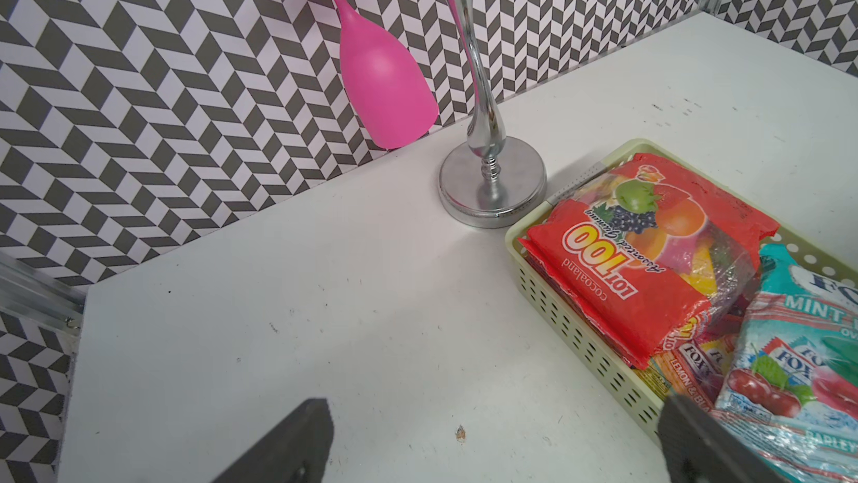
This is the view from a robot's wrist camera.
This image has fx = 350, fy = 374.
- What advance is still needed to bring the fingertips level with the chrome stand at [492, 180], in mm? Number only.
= 362
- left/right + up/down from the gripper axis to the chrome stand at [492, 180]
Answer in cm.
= 2 to the right, 9 down
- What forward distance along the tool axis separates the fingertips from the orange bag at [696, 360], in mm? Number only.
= 120
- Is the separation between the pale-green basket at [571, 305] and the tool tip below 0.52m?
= Yes
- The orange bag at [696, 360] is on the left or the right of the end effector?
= right
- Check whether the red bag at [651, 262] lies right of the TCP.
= Yes
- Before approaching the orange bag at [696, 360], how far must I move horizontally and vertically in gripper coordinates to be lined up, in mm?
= 159 to the right, 121 down
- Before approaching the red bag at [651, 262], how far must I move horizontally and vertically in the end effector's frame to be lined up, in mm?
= 135 to the right, 71 down
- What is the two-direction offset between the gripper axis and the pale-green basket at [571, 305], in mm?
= 77 to the right, 111 down
